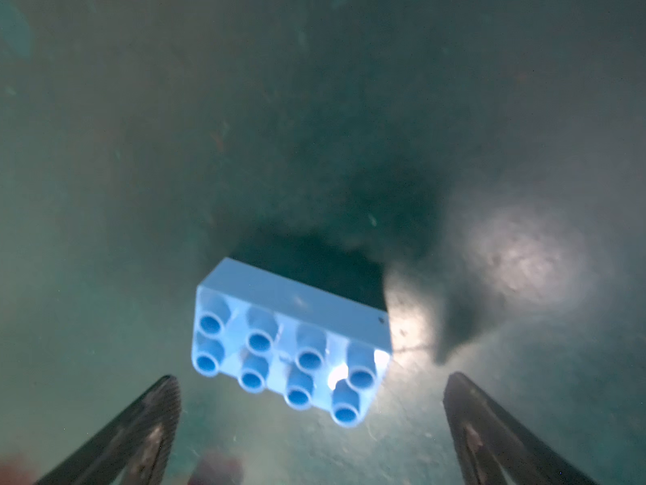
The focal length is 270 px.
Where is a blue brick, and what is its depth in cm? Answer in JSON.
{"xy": [304, 344], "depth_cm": 8.1}
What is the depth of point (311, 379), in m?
0.088
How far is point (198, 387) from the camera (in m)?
0.133
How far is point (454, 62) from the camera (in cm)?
6.9
